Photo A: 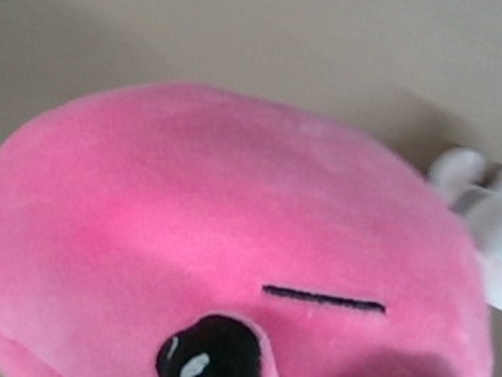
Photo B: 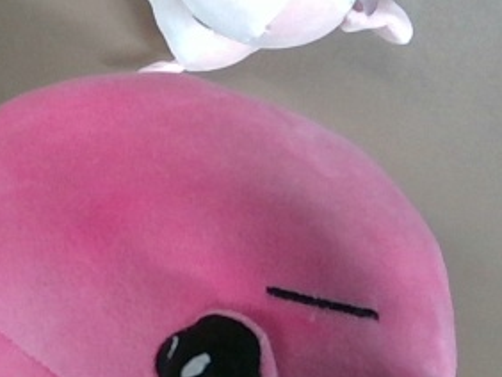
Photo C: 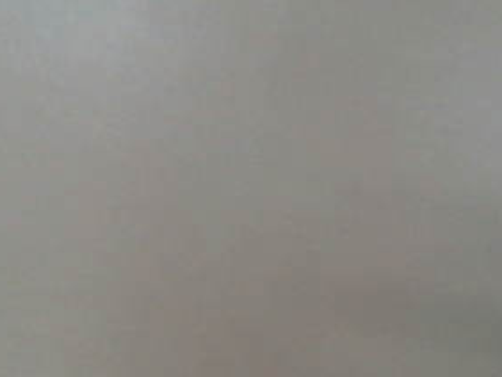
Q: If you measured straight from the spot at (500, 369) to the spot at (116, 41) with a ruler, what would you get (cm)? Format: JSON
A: {"estimate_cm": 46.4}
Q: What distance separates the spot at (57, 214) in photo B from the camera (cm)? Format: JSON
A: {"estimate_cm": 18.9}
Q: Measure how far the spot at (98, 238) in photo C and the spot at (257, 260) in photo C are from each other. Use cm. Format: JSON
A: {"estimate_cm": 14.7}
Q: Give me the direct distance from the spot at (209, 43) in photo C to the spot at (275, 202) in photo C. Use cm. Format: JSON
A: {"estimate_cm": 15.2}
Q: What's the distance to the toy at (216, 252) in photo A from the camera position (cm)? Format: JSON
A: {"estimate_cm": 18.1}
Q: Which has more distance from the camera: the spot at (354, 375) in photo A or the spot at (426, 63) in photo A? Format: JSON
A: {"estimate": "spot at (426, 63) in photo A"}
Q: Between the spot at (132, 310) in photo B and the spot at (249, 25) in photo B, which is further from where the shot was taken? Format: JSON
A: {"estimate": "spot at (249, 25) in photo B"}
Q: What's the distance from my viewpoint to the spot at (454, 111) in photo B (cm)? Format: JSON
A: {"estimate_cm": 56.4}
